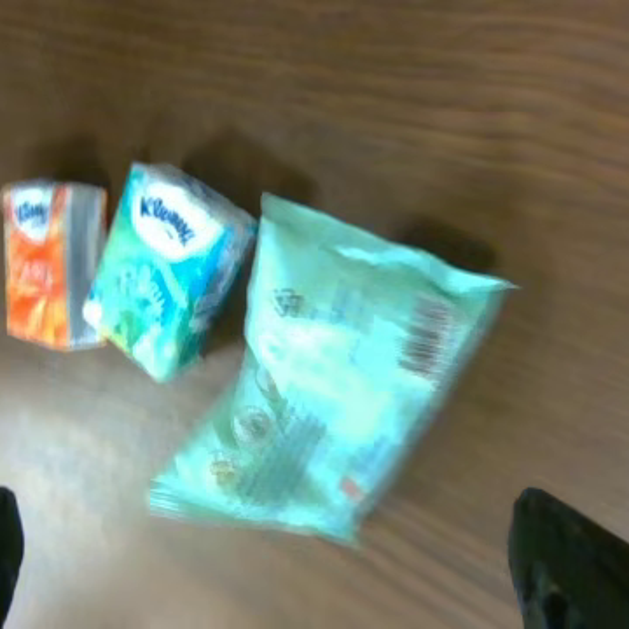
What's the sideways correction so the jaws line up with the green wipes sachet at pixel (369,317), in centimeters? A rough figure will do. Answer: Right: 3cm
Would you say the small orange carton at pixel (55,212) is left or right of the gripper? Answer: Left
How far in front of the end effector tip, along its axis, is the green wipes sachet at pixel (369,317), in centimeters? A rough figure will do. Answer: ~8cm
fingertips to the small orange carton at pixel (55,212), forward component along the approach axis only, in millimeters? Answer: ~176mm
